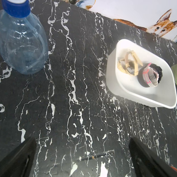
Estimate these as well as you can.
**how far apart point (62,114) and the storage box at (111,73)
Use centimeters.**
Roughly 15.9 centimeters in a straight line.

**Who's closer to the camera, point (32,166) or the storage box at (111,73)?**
Point (32,166) is in front.

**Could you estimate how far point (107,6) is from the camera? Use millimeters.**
Roughly 391 millimeters.

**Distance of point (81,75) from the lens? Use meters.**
About 0.281 meters from the camera.

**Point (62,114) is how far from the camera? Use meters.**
Its depth is about 0.232 meters.

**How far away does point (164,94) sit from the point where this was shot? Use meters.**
About 0.358 meters.

